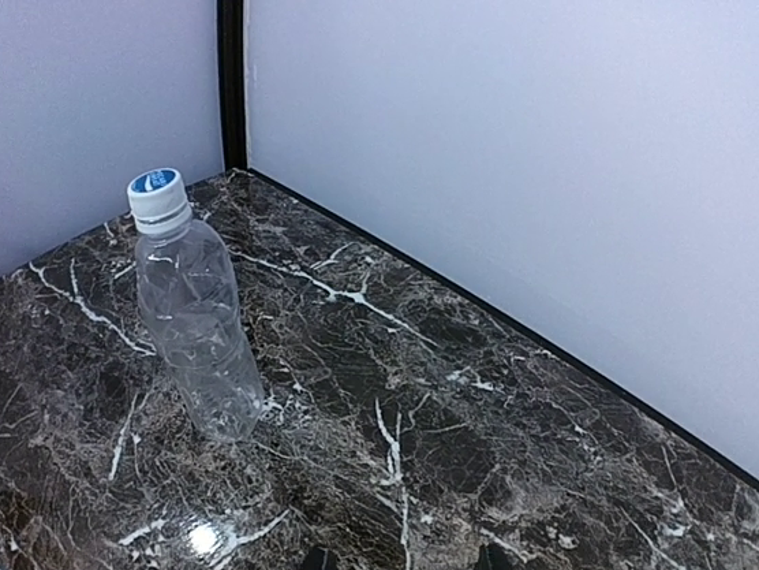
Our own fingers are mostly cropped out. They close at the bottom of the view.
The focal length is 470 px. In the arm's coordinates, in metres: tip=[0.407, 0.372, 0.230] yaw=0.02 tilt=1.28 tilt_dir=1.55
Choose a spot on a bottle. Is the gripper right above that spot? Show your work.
Bottle: at (189, 293)
Where the gripper would land: below the image
Gap right in the image: about -0.112 m
Gap up in the image: about 0.154 m
Image right, in the arm's axes = (cos(yaw), sin(yaw)) = (cos(0.02), sin(0.02)) = (1.000, 0.020)
Image up, in the arm's axes = (-sin(yaw), cos(yaw)) = (-0.020, 1.000)
Move = gap right * image right + gap up * image up = -0.112 * (1.000, 0.020) + 0.154 * (-0.020, 1.000) = (-0.115, 0.152) m
Target = tip + move = (0.407, 0.372) + (-0.115, 0.152) = (0.292, 0.524) m
Length of the move = sqrt((-0.115)^2 + 0.152^2) = 0.191 m
Lined up (within 0.02 m)? 0.191 >= 0.02, so no
